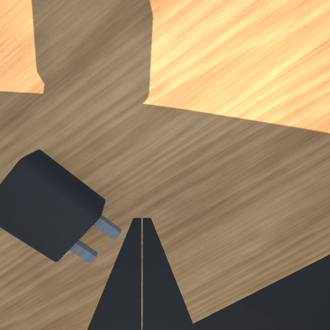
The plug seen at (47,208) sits 3.8 inches from the camera.
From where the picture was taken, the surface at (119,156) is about 4.5 inches away.
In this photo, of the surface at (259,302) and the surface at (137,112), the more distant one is the surface at (259,302).
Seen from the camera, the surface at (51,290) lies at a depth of 5.4 inches.
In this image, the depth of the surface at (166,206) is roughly 5.0 inches.
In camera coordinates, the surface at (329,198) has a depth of 5.6 inches.
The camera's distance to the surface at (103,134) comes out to 4.3 inches.
